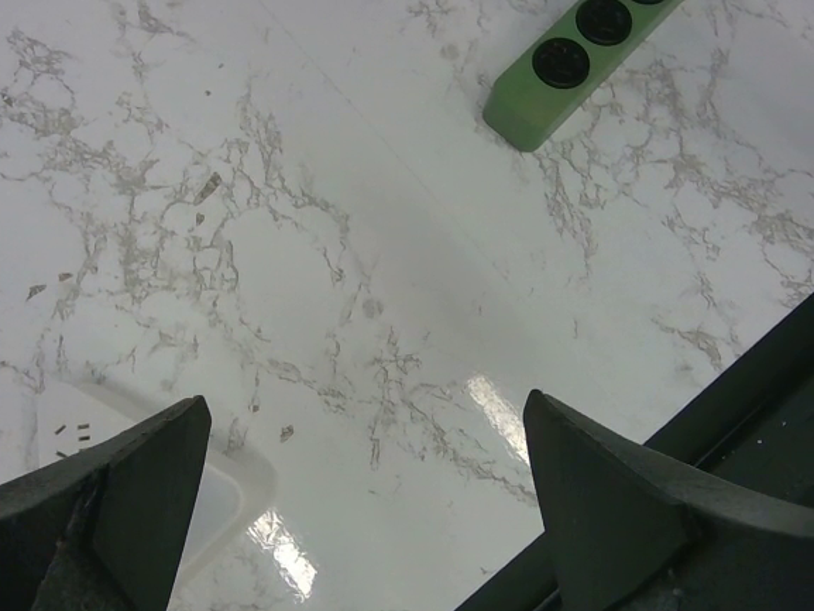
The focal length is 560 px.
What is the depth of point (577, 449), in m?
0.109
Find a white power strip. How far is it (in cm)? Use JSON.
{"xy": [78, 416], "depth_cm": 29.7}
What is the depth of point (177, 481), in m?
0.125
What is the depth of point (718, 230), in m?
0.363
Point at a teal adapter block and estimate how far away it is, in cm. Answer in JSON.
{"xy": [593, 38], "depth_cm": 35.6}
